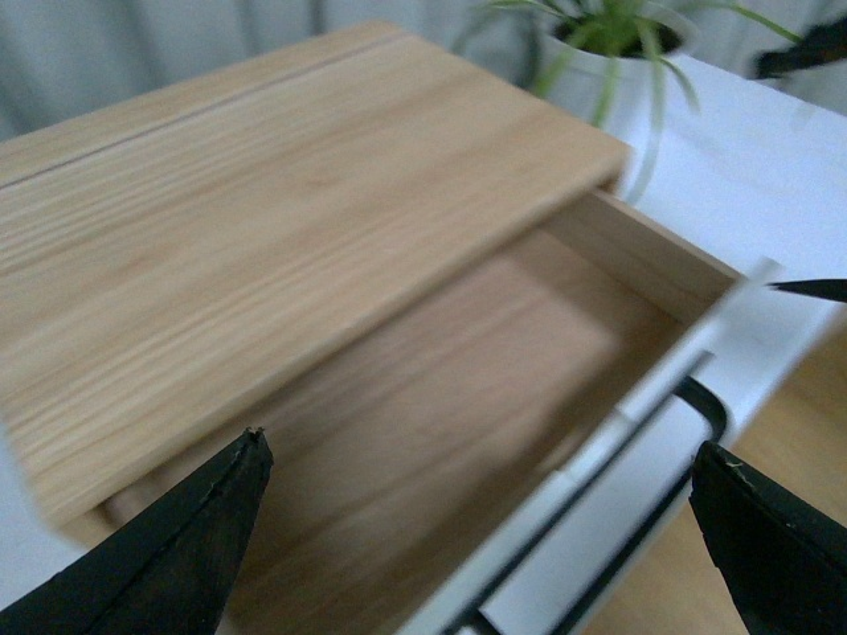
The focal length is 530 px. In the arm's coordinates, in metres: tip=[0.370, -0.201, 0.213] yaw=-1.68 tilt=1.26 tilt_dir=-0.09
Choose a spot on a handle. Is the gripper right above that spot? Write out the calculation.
Handle: pixel (708, 398)
Where the gripper would land: (455, 591)
Gap right in the image ≈ 0.140 m
Gap up in the image ≈ 0.108 m
Image right, in the arm's axes = (cos(yaw), sin(yaw)) = (cos(-1.68), sin(-1.68)) = (-0.109, -0.994)
Image up, in the arm's axes = (-sin(yaw), cos(yaw)) = (0.994, -0.109)
Move = gap right × image right + gap up × image up = 0.140 × (-0.109, -0.994) + 0.108 × (0.994, -0.109) = (0.092, -0.151) m
Target = tip + move = (0.370, -0.201) + (0.092, -0.151) = (0.462, -0.352) m
Length of the move = √(0.092² + (-0.151)²) = 0.177 m
Lined up (within 0.02 m)? 0.177 ≥ 0.02, so no
